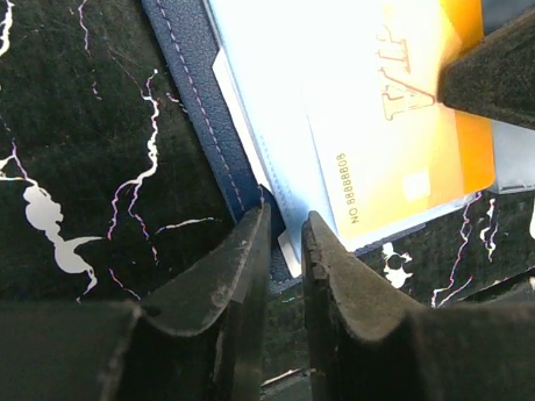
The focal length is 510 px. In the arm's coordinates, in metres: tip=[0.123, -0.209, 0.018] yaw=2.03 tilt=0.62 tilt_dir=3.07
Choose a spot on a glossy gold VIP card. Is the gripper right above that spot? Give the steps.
Glossy gold VIP card: at (390, 143)
Spot straight below the gripper: (280, 216)
Offset right in the image ≈ 0.033 m
Offset up in the image ≈ 0.021 m
Image right, in the arm's axes = (cos(yaw), sin(yaw)) = (cos(2.03), sin(2.03)) = (-0.443, 0.896)
Image up, in the arm's axes = (-sin(yaw), cos(yaw)) = (-0.896, -0.443)
Move = offset right · image right + offset up · image up = 0.033 · (-0.443, 0.896) + 0.021 · (-0.896, -0.443) = (-0.033, 0.020) m
Goal = tip + move = (0.123, -0.209) + (-0.033, 0.020) = (0.090, -0.189) m
Distance to move = √((-0.033)² + 0.020²) = 0.039 m
Lined up (within 0.02 m)? 0.039 ≥ 0.02, so no
